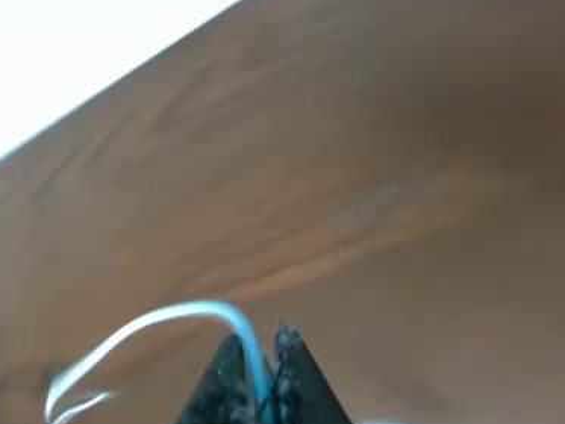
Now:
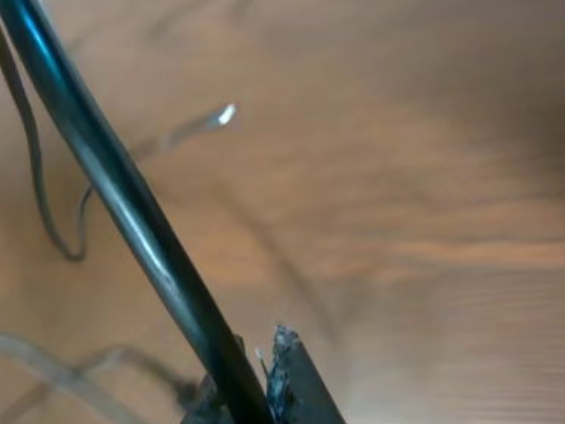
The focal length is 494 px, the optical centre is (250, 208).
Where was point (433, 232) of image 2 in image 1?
[247, 276]
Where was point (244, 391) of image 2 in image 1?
on the gripper
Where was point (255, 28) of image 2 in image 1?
[107, 169]
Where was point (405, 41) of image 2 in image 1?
[202, 149]
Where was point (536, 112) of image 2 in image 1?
[290, 172]
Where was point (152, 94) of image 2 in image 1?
[46, 239]
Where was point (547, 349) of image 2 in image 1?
[332, 333]
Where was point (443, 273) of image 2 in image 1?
[258, 303]
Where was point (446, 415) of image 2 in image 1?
hidden
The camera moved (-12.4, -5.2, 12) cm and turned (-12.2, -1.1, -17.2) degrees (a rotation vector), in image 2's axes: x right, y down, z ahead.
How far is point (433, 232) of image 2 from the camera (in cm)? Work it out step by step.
In image 1: (247, 276)
Lens distortion: small
Corrected for the turn = (247, 276) rotated by (12.2, 1.1, 17.2) degrees = (252, 169)
Parallax in x = 252 - 433 = -181 px
Pixels from centre = 252 - 250 = 2 px
Depth = (focal length * move right - pixels from centre * move ahead) / parallax = (494 * (-12.4) - 2 * 12) / (-181) = (-6125.6 - 24) / (-181) = -6149.6 / (-181) = 34.0 cm
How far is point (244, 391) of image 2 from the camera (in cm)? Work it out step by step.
In image 1: it moves with the camera, so can't triangulate
Depth by eye: about 7.5 cm
